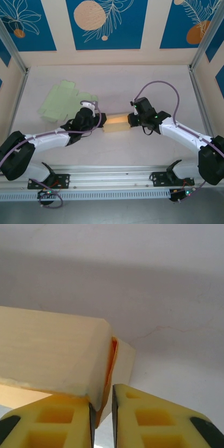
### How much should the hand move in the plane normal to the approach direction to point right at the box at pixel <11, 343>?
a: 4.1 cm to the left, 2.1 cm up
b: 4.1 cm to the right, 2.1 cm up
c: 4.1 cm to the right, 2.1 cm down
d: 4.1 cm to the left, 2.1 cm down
a: 4.1 cm to the left, 2.1 cm up

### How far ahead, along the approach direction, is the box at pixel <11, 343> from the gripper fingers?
0.9 cm

